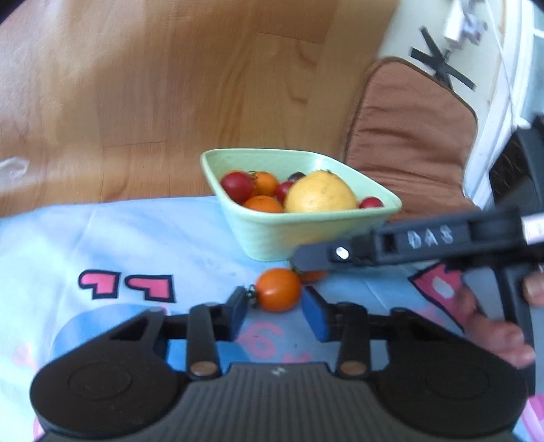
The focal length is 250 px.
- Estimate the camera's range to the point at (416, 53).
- Roughly 28.6 centimetres.
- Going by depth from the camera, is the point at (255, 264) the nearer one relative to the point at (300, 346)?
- No.
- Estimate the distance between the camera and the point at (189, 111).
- Roughly 26.0 centimetres.
